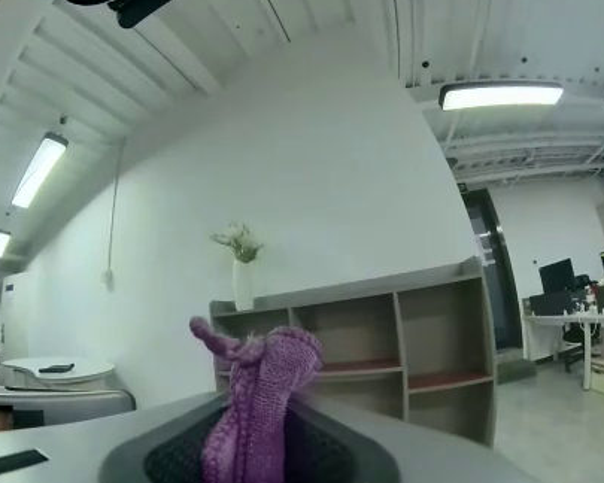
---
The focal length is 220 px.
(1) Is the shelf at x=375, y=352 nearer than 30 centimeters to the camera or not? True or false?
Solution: false
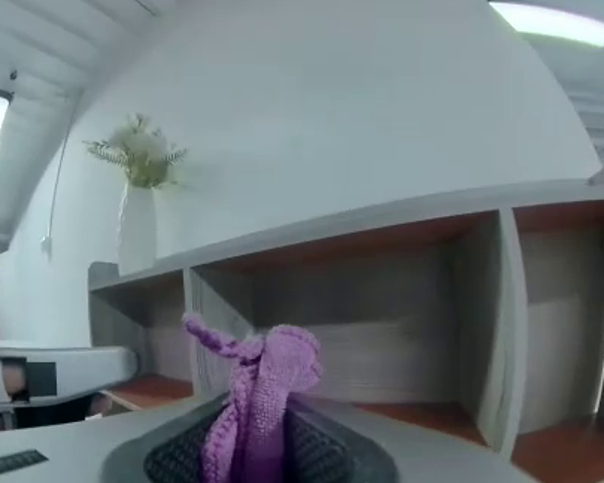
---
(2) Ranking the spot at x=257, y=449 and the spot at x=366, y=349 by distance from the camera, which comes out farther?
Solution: spot at x=366, y=349
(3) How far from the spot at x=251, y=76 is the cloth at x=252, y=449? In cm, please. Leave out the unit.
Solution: 60.9
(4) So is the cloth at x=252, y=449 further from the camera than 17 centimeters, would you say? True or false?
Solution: false
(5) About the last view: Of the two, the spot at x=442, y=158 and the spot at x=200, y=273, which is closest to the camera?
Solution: spot at x=200, y=273
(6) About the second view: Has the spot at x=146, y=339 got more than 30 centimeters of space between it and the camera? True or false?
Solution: true
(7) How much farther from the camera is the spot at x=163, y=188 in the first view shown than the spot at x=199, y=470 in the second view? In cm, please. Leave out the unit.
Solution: 113.4
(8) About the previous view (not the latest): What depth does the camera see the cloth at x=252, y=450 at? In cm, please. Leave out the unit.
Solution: 6.5
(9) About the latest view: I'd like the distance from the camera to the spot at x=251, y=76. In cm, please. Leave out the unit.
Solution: 45.6
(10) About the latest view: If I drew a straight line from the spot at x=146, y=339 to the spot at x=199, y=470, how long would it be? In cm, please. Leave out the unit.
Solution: 48.2
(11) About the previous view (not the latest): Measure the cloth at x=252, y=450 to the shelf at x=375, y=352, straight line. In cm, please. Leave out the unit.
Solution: 72.6
